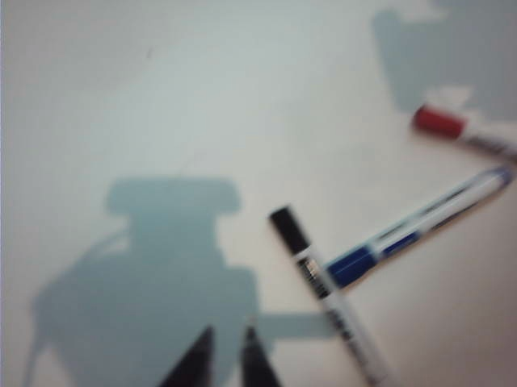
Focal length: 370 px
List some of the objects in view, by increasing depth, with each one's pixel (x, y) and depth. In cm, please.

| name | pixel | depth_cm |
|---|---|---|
| blue marker | [350, 266] | 23.6 |
| black marker | [376, 373] | 23.9 |
| red marker | [428, 118] | 25.9 |

